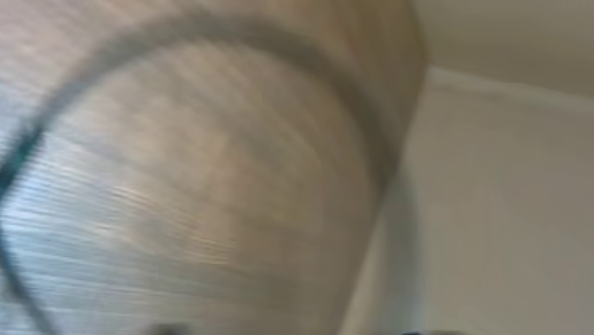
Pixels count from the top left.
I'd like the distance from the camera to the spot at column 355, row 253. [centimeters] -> 76.1 cm.
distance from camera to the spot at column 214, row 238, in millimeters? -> 425 mm.
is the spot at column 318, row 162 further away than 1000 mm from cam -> No.
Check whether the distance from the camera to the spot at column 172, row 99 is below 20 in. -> Yes.
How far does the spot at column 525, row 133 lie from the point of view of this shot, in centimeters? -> 78.1 cm.
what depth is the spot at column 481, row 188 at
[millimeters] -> 782 mm.
